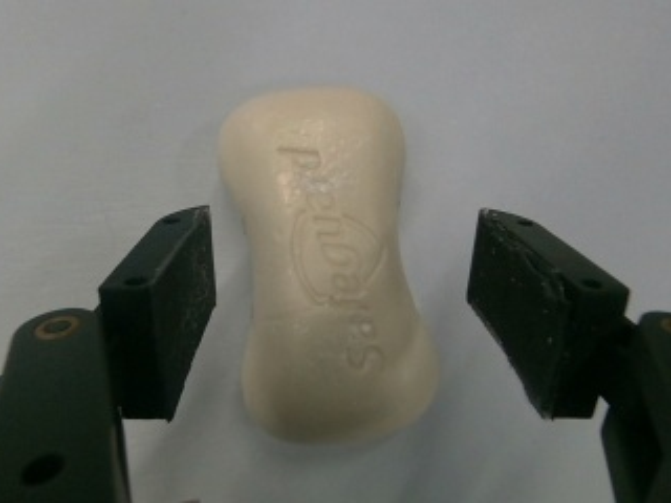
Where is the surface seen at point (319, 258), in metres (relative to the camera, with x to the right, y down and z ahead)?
(-0.004, 0.002, 0.109)

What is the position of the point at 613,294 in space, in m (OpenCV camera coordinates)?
(0.044, 0.007, 0.075)

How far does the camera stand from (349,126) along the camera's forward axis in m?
0.12

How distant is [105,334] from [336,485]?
9.2 cm

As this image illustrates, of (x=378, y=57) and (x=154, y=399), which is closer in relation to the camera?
(x=154, y=399)

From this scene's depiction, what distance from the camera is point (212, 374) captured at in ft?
0.44

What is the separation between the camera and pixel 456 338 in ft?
0.47

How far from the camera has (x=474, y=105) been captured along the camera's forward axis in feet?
0.50

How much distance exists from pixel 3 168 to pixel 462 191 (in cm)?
14.2

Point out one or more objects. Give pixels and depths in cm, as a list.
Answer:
- single cream soap bar [328,260]: 10.9 cm
- pale blue mat [5,126]: 13.3 cm

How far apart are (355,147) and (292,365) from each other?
56mm

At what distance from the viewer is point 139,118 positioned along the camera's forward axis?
0.454 ft

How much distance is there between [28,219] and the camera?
13.1 cm

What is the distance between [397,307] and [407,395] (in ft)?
0.07

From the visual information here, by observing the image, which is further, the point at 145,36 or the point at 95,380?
the point at 145,36

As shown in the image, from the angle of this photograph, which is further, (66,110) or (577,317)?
(66,110)

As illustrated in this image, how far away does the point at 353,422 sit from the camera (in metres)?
0.11

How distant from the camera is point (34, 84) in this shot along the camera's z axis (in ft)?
0.44
